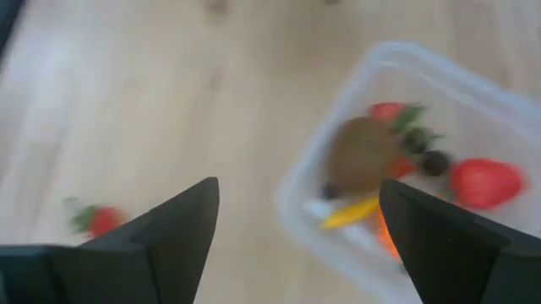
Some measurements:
Input: What's the depth of point (240, 216) in this frame? A rough figure will do.
Output: 25 cm.
Input: I want to know how far point (212, 46) is from the camera. A rough figure will do.
Output: 31 cm.
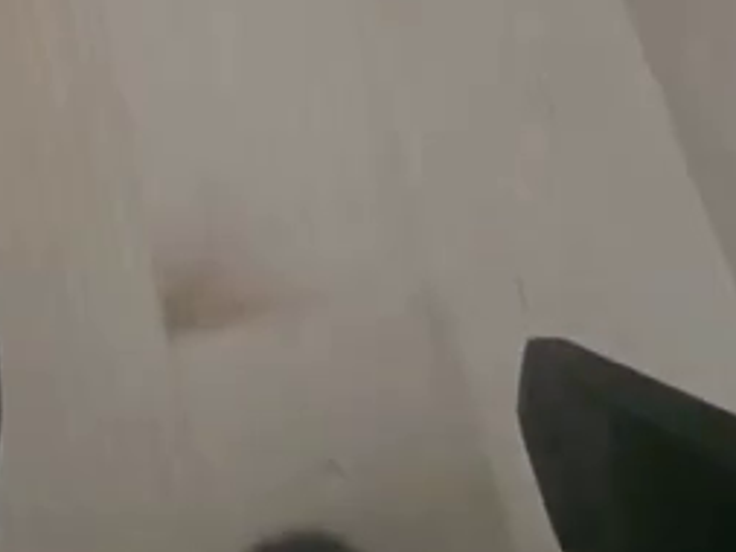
Input: What's the depth of point (245, 492) in this frame? A rough figure will do.
Output: 16 cm.
Input: I want to know how far point (210, 262) is from the camera. A rough figure will do.
Output: 18 cm.
